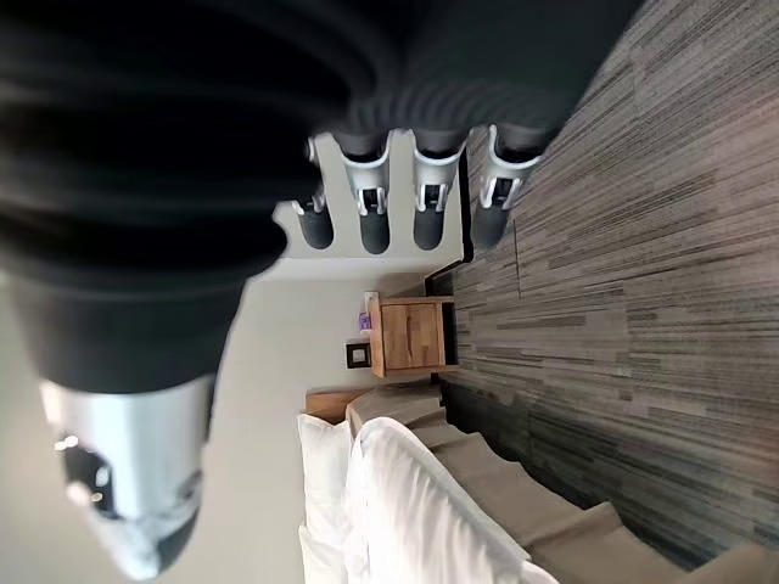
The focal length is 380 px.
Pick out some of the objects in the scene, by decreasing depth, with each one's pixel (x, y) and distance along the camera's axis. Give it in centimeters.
- wooden headboard: [330, 406]; 203.4 cm
- wooden nightstand: [409, 336]; 186.7 cm
- white pillow: [325, 447]; 185.8 cm
- bed: [394, 492]; 90.0 cm
- white pillow: [410, 521]; 75.5 cm

